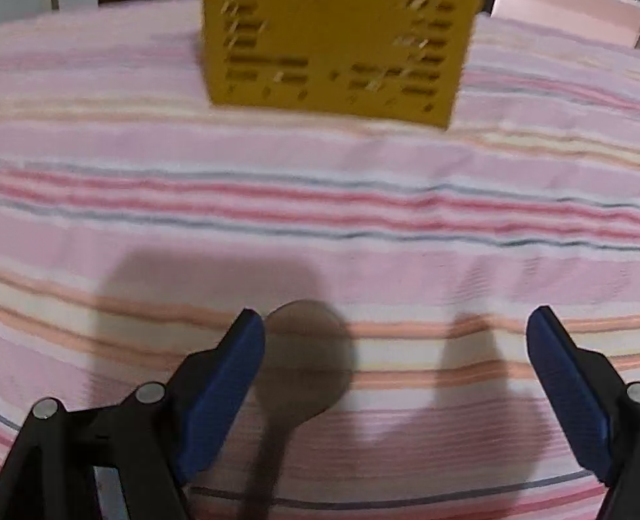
Question: How far does the camera sit from the spot at (143, 219)?
Answer: Approximately 7.2 inches.

Question: Seen from the camera, which is farther off, the spot at (548, 464) or the spot at (68, 241)?
Answer: the spot at (68, 241)

Question: What's the depth of the spot at (295, 2) in this frame?
Answer: The spot at (295, 2) sits about 7.1 inches away.

